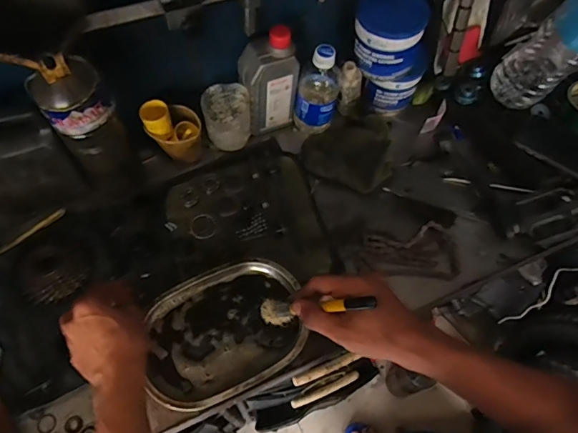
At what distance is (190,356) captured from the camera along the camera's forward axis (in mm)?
568

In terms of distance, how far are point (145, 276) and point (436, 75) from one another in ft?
1.881

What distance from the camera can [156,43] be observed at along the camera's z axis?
63.2 centimetres

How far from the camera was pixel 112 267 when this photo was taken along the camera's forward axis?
639mm

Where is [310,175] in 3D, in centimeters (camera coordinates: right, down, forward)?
(3.5, -6.6, 72.3)

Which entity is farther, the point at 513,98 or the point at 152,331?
the point at 513,98

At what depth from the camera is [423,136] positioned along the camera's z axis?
770mm

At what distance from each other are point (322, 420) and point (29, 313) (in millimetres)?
987

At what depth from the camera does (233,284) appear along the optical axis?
24.35 inches

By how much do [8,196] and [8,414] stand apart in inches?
10.94

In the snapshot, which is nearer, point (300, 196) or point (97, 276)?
point (97, 276)

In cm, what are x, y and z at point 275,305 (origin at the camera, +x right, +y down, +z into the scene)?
(-1.7, 10.9, 55.4)

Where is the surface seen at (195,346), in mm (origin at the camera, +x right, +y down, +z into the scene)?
(-119, 166, 574)

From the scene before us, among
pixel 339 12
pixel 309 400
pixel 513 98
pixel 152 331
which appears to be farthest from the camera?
pixel 309 400

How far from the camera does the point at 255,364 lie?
57.1 cm

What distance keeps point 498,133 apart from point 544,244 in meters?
0.184

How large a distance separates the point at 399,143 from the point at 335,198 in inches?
6.86

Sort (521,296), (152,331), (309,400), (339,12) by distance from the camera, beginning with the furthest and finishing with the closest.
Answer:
(521,296) → (309,400) → (339,12) → (152,331)

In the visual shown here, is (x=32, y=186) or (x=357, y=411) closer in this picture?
(x=32, y=186)

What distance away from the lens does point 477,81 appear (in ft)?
2.508

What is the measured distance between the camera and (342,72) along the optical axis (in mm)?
687

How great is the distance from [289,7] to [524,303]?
3.226 feet

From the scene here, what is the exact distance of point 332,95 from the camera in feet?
2.362
